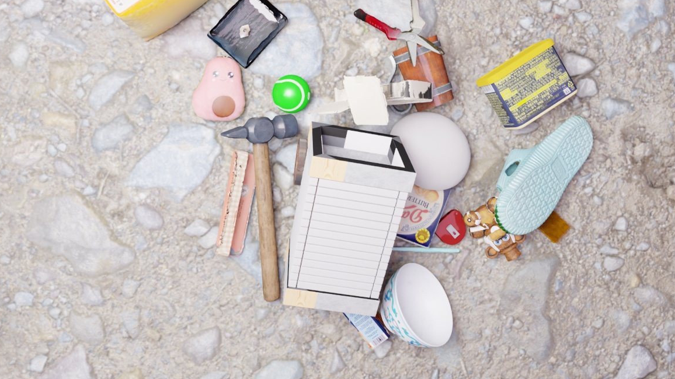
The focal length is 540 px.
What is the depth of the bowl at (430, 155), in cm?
91.4
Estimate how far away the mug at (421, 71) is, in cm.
92.7
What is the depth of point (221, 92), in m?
0.879
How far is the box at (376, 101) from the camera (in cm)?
84.7
